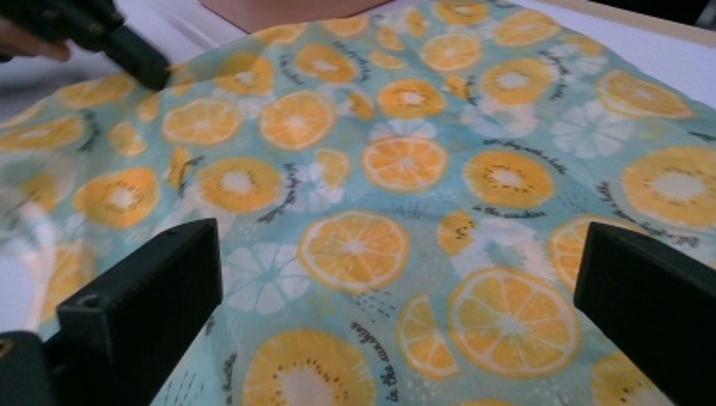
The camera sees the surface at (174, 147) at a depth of 9.3 in.
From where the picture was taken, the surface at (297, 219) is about 7.6 in away.
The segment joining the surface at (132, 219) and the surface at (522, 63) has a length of 11.1 in.
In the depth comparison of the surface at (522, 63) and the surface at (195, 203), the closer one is the surface at (195, 203).
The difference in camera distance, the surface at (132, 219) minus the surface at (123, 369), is 5.6 in.
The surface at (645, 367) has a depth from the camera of 2.9 in.
